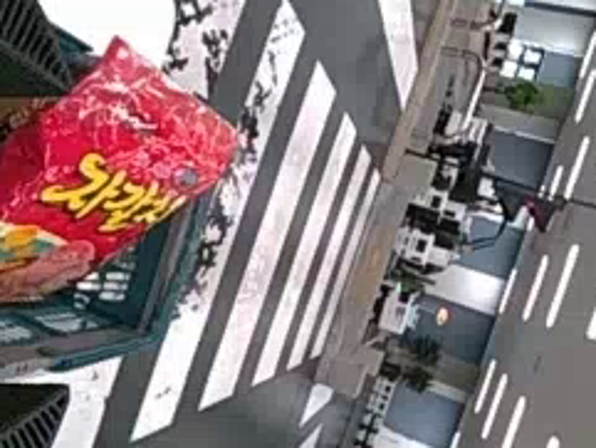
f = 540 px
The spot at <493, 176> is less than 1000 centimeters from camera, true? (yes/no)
Yes.
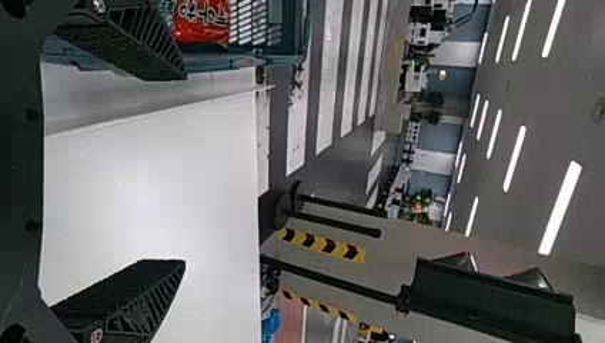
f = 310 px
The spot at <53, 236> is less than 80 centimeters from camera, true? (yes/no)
Yes.
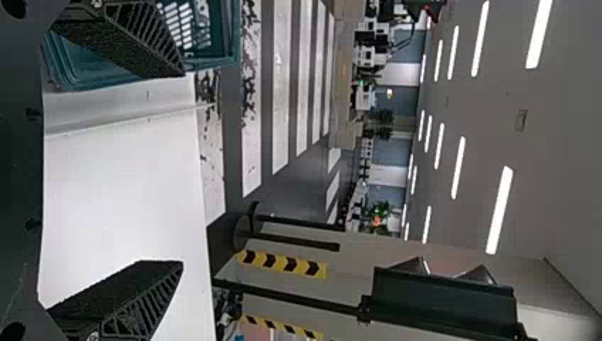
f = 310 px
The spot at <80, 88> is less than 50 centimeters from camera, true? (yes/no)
Yes.
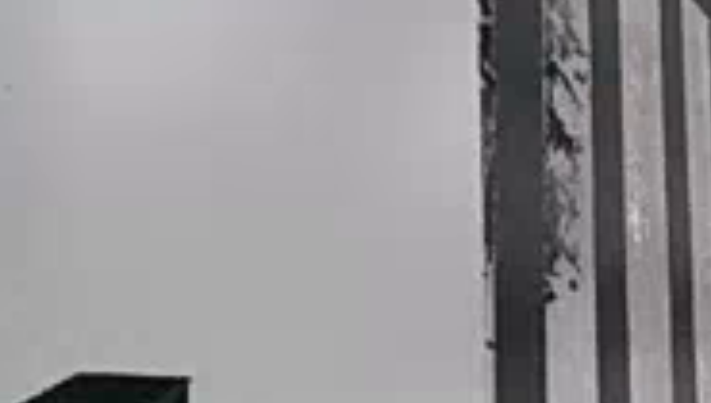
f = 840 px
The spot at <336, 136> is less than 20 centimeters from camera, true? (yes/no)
No.
